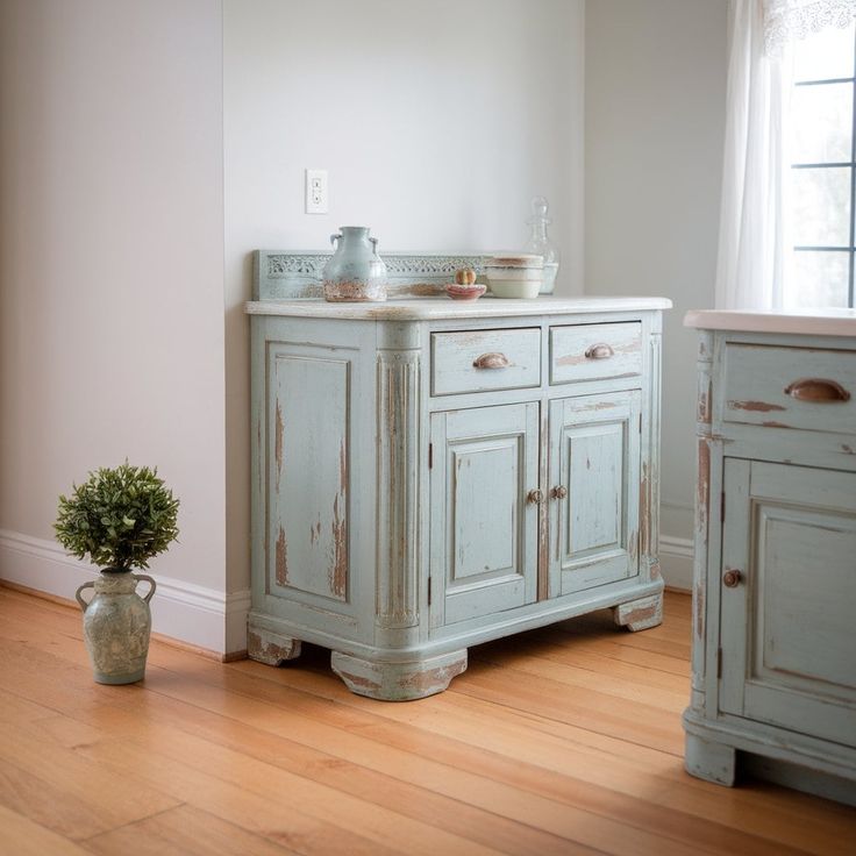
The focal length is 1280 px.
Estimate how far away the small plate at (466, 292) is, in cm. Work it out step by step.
Endpoints: (446, 291), (486, 292)
Actual span ≈ 10.4 cm
Apparent span = √((486 − 446)² + (292 − 291)²) = 40 px
Depth = focal length × actual span / apparent span = 1280 × 10.4 / 40 = 332.8 cm
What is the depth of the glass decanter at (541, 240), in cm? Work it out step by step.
Endpoints: (533, 201), (550, 294)
Actual span ≈ 27.9 cm
Apparent span = √((550 − 533)² + (294 − 201)²) = 95 px
Depth = focal length × actual span / apparent span = 1280 × 27.9 / 95 = 375.9 cm
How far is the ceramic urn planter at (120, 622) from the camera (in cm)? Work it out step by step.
Endpoints: (115, 572), (115, 685)
Actual span ≈ 26.4 cm
Apparent span = 685 − 572 = 113 px
Depth = focal length × actual span / apparent span = 1280 × 26.4 / 113 = 299.0 cm
